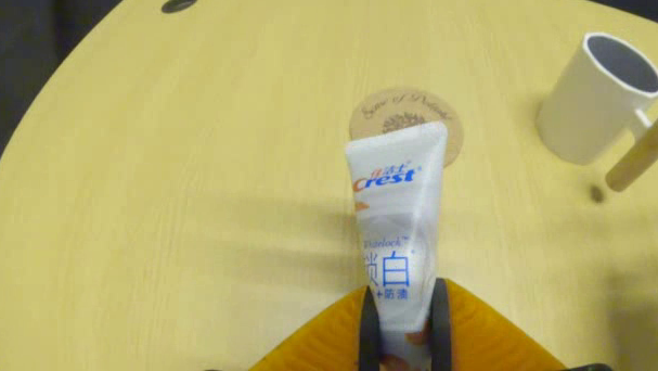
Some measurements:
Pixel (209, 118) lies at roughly 31.9 cm from the camera.
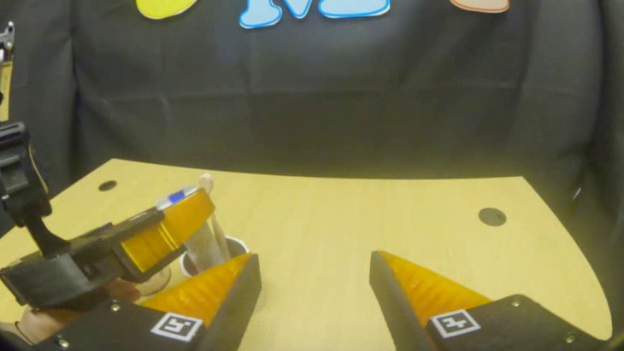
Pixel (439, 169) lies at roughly 59.9 cm from the camera.
